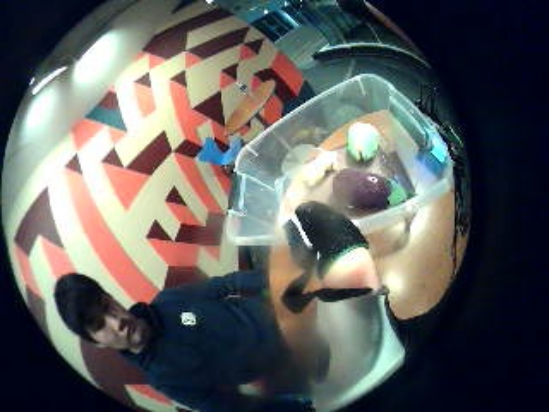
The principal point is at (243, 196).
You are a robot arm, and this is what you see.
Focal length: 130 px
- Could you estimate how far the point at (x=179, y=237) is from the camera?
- approx. 4.2 feet
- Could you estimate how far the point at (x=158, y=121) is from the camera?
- approx. 4.8 feet
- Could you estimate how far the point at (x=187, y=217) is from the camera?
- approx. 5.0 feet
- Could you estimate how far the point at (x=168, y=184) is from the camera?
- approx. 4.9 feet
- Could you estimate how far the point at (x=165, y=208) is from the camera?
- approx. 4.4 feet
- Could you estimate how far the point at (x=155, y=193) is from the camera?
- approx. 4.3 feet
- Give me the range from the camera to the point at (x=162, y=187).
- approx. 4.6 feet
